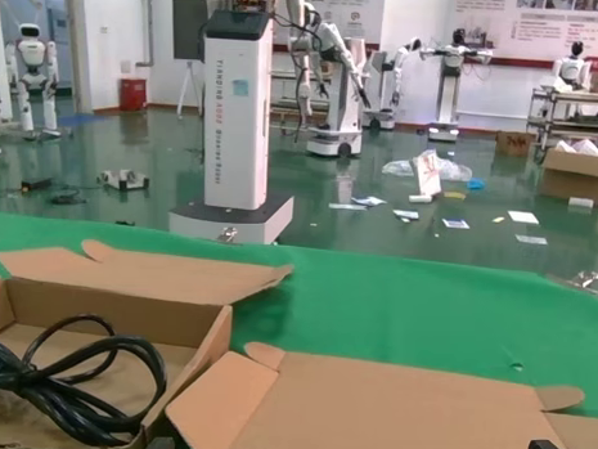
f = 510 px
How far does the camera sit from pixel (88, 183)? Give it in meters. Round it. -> 4.2 m
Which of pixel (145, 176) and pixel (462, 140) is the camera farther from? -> pixel (462, 140)
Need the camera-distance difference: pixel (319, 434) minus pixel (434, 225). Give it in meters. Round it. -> -3.3 m
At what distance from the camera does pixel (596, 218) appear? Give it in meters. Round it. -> 4.1 m
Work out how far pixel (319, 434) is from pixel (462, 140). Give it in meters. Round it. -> 6.7 m
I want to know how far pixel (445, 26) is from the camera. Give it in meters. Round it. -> 6.4 m
